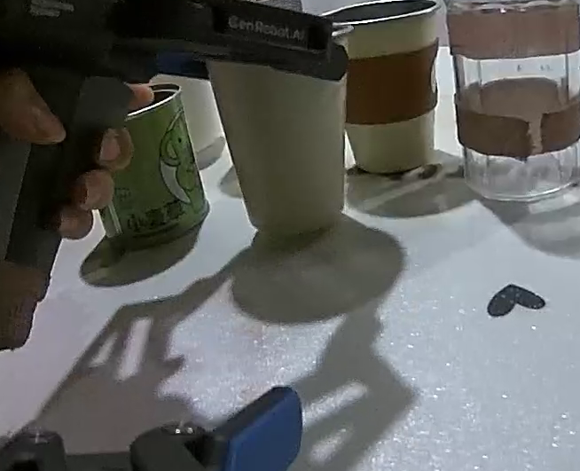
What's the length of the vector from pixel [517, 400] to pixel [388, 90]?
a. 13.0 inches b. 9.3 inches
b. 9.3 inches
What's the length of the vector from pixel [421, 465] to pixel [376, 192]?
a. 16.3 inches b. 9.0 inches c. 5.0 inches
b. 9.0 inches
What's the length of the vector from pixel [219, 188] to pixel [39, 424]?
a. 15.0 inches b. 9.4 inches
b. 9.4 inches
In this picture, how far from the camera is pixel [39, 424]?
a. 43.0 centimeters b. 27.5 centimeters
b. 27.5 centimeters
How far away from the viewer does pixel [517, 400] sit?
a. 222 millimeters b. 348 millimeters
a. 222 millimeters
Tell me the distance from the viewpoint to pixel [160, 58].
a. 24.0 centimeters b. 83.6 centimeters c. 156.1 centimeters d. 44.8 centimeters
a. 24.0 centimeters
